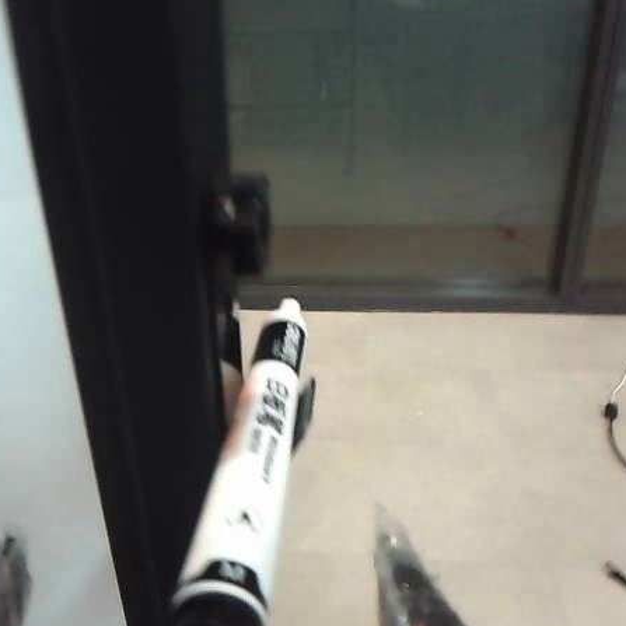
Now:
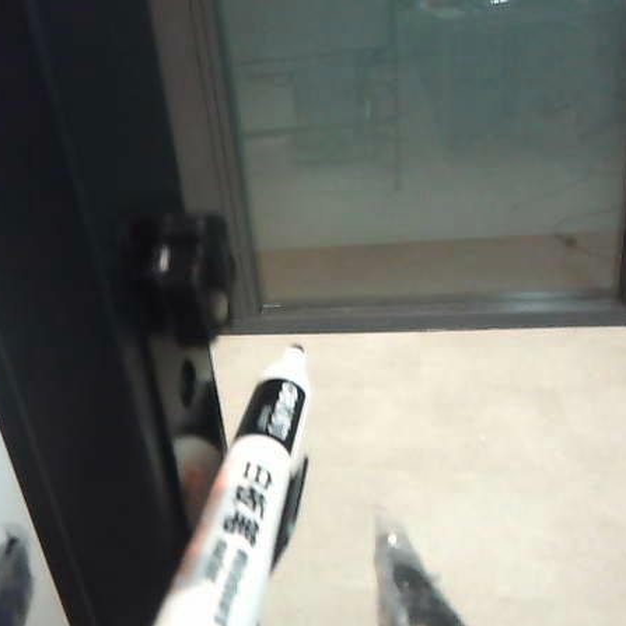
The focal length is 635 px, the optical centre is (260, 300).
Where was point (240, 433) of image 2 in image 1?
[256, 359]
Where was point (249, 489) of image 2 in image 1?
[273, 397]
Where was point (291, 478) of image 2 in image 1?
[300, 396]
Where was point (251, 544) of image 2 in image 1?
[279, 433]
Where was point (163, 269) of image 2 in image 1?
[230, 215]
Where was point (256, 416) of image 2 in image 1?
[270, 347]
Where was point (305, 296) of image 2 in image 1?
hidden
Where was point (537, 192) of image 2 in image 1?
[481, 183]
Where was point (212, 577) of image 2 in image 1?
[254, 451]
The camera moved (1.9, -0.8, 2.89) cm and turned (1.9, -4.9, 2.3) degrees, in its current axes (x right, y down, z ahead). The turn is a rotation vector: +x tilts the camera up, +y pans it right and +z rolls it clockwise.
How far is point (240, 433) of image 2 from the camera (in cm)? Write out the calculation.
Same point in image 1: (256, 359)
Lens distortion: small
Corrected for the turn = (256, 359) rotated by (-1.9, 4.9, -2.3) degrees = (313, 380)
Shift in x = 313 - 240 = 73 px
Pixels from centre = 313 - 260 = 53 px
Depth = (focal length × move right - pixels from centre × move ahead) / shift = (635 × 1.9 - 53 × 2.89) / 73 = (1206.5 - 153.17) / 73 = 1053.33 / 73 = 14.4 cm
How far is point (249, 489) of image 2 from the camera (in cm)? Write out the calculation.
Same point in image 1: (273, 397)
Lens distortion: small
Corrected for the turn = (273, 397) rotated by (-1.9, 4.9, -2.3) degrees = (332, 418)
Shift in x = 332 - 249 = 83 px
Pixels from centre = 332 - 260 = 72 px
Depth = (focal length × move right - pixels from centre × move ahead) / shift = (635 × 1.9 - 72 × 2.89) / 83 = (1206.5 - 208.08) / 83 = 998.42 / 83 = 12.0 cm
